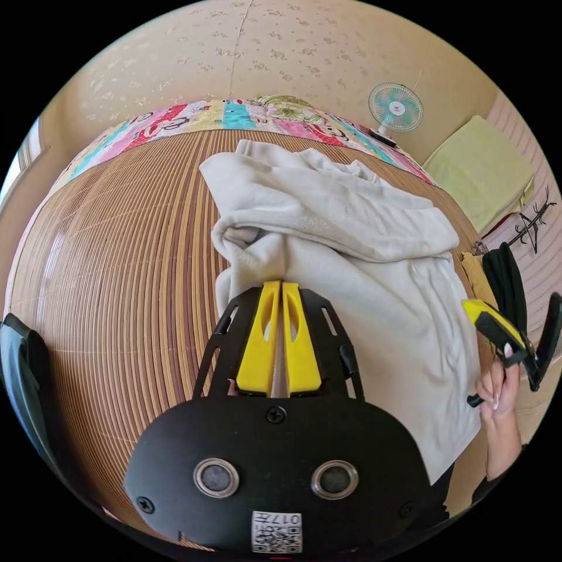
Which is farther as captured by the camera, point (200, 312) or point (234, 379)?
point (200, 312)

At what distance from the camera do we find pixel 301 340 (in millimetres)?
80

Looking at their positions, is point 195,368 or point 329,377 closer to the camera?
point 329,377

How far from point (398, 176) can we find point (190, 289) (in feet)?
2.493

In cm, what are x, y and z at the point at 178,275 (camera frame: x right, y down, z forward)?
(-10.8, -1.1, 15.0)

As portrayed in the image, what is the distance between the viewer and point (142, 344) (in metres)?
0.114

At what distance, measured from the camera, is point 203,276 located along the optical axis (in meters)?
0.157

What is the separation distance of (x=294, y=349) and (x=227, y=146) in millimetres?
427

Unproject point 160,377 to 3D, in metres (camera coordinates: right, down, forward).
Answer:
(-0.108, 0.080, 0.107)

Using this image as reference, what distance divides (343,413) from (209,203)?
0.832ft

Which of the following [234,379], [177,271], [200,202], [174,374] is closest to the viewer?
[234,379]

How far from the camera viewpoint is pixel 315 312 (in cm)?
9.7

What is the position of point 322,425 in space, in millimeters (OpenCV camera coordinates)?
(13, 46, 42)

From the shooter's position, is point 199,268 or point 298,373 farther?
point 199,268

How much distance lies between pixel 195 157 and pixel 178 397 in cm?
39.7

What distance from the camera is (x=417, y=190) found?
0.456 metres

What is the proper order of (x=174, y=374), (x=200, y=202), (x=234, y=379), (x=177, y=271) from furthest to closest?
(x=200, y=202) → (x=177, y=271) → (x=174, y=374) → (x=234, y=379)

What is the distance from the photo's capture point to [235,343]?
0.253ft

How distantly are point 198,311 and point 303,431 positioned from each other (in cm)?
13.4

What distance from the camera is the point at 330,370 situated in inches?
2.60

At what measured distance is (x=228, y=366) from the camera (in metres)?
0.066

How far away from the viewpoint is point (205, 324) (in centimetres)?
13.8

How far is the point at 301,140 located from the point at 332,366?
0.579 m
